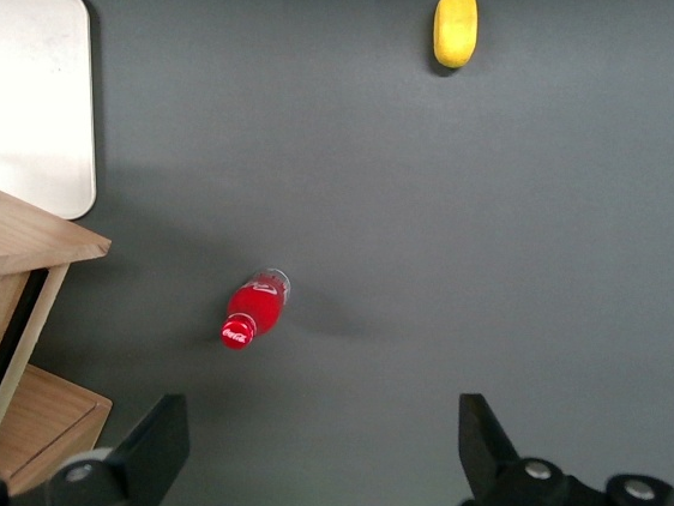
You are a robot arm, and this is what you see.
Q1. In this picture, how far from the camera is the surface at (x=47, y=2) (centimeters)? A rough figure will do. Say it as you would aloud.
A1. fifty-five centimetres

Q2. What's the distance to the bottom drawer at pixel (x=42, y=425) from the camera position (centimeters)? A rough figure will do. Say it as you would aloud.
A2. fifty-three centimetres

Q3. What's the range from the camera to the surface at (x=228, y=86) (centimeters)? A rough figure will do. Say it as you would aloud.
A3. fifty-six centimetres

